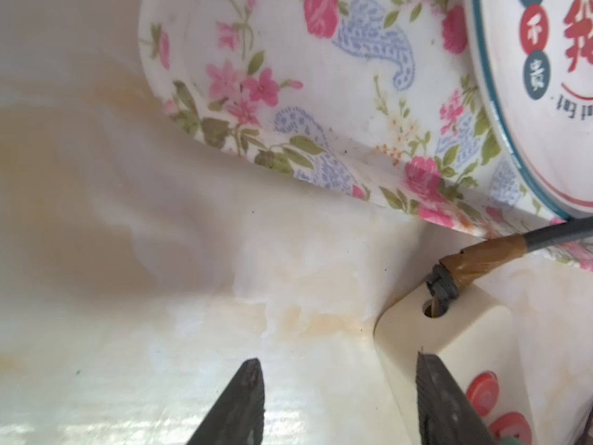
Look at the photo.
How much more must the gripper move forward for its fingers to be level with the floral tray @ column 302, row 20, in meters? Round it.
around 0.05 m
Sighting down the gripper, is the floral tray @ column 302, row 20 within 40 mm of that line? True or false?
false
